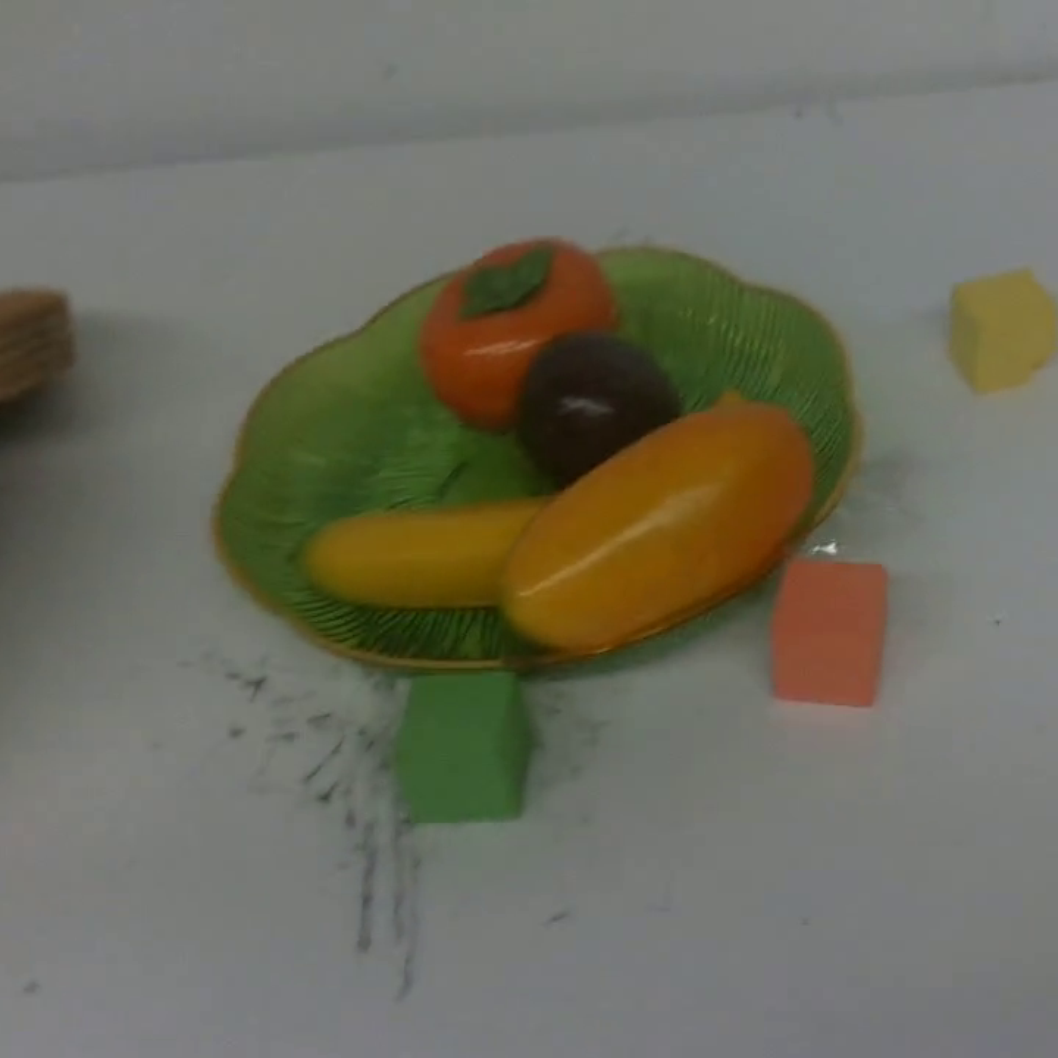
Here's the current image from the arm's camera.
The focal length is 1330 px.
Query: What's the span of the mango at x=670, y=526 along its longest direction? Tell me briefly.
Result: I'd say 11.7 cm.
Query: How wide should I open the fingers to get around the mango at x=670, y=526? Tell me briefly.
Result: Somewhere near 5.9 cm.
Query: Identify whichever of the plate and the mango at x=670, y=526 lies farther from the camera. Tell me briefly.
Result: That's the plate.
